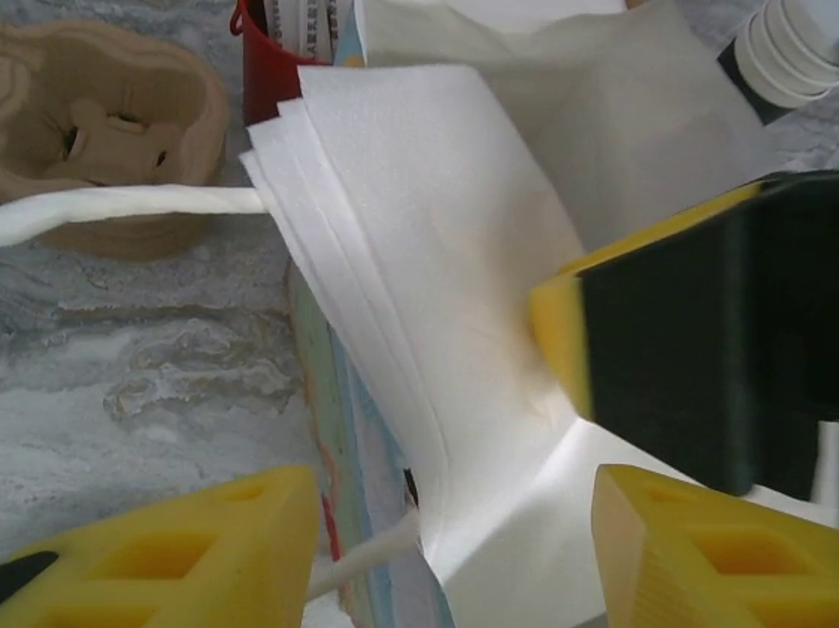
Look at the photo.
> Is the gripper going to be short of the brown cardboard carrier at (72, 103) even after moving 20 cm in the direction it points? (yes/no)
Yes.
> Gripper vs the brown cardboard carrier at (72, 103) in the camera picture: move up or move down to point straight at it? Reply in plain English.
In image space, the end effector points at the brown cardboard carrier at (72, 103) after moving up.
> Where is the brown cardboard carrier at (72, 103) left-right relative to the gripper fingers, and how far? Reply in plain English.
Relative to the jaws, the side-to-side position of the brown cardboard carrier at (72, 103) is 20.7 cm to the left.
